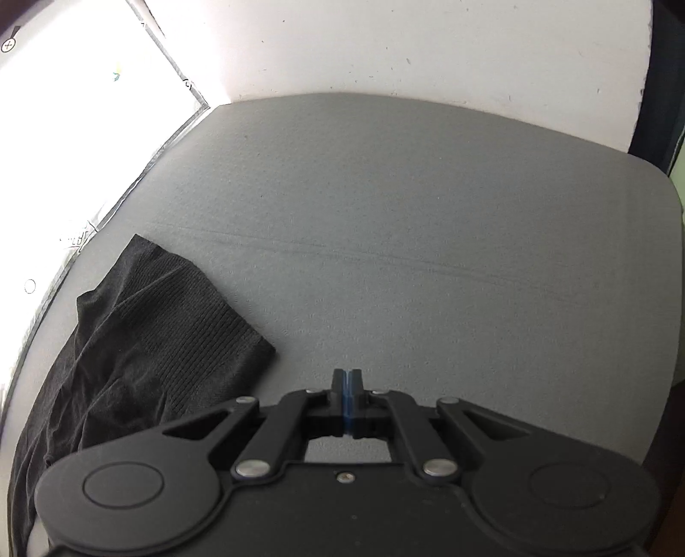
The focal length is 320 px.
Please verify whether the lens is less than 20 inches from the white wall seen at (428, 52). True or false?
true
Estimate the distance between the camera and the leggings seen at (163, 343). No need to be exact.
10 inches
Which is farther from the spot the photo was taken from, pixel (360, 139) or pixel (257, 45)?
pixel (257, 45)
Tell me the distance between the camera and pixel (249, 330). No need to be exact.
9 inches
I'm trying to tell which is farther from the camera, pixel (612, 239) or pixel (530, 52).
pixel (530, 52)
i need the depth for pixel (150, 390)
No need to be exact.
9 inches
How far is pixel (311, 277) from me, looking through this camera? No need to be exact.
9 inches
